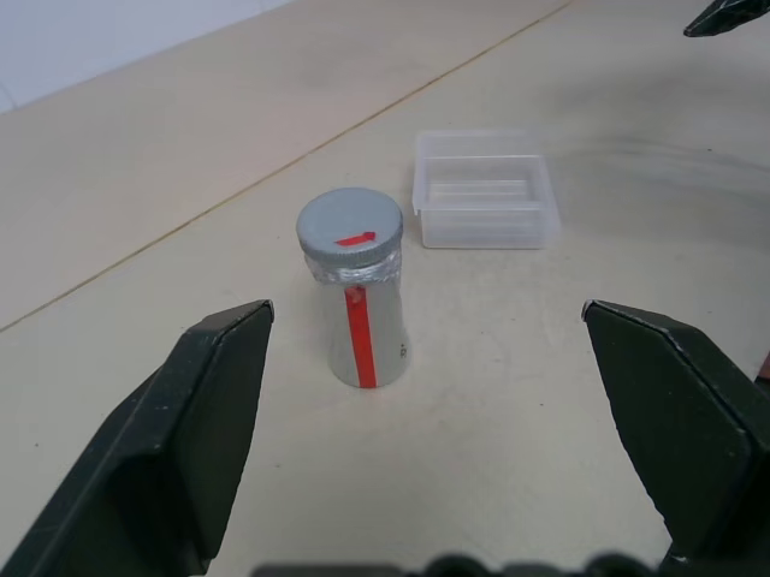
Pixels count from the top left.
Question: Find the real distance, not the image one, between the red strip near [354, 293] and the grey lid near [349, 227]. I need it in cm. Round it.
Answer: 3 cm

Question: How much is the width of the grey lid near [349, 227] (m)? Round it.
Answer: 0.05 m

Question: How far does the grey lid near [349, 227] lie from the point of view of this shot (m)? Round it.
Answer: 0.20 m

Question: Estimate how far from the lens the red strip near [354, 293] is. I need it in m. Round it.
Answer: 0.21 m

